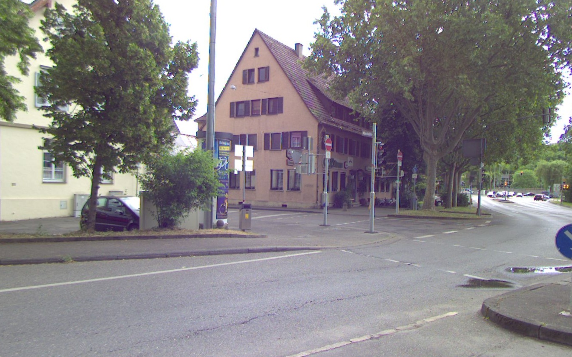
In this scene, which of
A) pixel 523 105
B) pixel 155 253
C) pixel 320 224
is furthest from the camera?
pixel 523 105

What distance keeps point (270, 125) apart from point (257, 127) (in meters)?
1.36

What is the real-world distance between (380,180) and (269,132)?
1672 centimetres

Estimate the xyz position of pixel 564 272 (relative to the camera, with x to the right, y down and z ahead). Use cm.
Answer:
(538, 176, 824)

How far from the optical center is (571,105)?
79.2 m

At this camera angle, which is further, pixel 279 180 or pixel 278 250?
pixel 279 180

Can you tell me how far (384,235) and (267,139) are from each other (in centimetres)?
2207

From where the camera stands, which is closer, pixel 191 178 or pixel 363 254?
pixel 363 254

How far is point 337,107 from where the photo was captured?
38.3 metres

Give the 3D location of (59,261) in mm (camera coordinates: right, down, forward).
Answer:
(-4244, 1495, 7682)

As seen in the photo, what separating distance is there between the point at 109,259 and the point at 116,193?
57.6 feet

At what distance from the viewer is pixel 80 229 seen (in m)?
11.2

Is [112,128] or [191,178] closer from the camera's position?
[112,128]

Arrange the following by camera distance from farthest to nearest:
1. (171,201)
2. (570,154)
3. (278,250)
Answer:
1. (570,154)
2. (171,201)
3. (278,250)

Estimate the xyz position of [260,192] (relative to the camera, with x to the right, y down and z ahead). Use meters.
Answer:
(-2.13, 1.17, 35.09)

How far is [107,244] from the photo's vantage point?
8916 mm

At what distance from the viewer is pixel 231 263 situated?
27.4 ft

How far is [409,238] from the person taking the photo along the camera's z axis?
530 inches

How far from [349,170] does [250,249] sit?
3043 cm

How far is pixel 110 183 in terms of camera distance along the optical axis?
24.4 meters

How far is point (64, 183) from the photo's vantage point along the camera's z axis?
22.3 m

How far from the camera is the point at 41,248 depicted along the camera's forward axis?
8.29 m

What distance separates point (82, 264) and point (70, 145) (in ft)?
15.1
